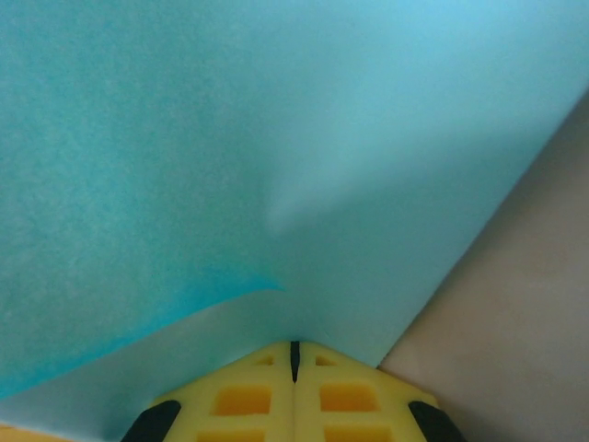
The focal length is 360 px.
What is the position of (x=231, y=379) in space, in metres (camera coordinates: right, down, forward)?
(-0.012, 0.031, 0.071)

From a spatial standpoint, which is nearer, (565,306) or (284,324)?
(565,306)

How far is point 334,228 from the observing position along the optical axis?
0.06 metres

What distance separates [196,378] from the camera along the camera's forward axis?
0.237 ft

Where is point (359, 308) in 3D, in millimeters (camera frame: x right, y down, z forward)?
(13, 17, 73)

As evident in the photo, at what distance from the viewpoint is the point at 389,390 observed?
0.218ft

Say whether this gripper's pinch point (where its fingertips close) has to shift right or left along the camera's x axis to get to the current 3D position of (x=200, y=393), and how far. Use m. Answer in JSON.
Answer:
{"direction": "left", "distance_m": 0.018}

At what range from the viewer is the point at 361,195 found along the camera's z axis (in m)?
0.06

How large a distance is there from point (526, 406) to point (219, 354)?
55 mm

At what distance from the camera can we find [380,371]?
74 millimetres

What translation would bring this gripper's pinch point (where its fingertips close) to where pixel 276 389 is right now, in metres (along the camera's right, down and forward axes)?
(-0.004, -0.004, -0.026)

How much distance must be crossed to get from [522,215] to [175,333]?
60mm

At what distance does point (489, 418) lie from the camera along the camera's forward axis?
0.201 feet

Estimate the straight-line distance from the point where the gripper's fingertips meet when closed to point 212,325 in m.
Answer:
0.03

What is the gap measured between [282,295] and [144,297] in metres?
0.03

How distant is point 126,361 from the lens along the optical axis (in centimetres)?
6.5

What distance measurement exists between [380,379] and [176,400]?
0.04 m

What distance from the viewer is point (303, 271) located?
0.07 metres

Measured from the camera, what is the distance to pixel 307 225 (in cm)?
6.4

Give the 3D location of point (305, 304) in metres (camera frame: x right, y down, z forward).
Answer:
(0.002, 0.016, 0.075)

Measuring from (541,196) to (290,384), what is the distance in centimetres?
5.3
